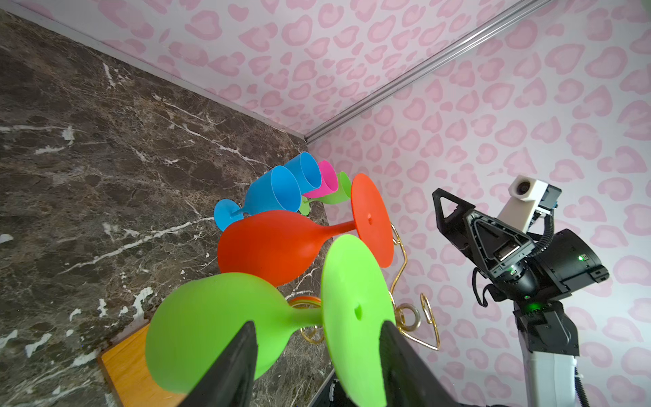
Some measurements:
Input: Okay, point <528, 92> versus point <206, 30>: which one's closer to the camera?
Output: Point <206, 30>, it seems.
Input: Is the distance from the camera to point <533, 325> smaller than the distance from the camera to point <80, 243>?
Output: no
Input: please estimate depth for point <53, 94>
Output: Its depth is about 31.3cm.
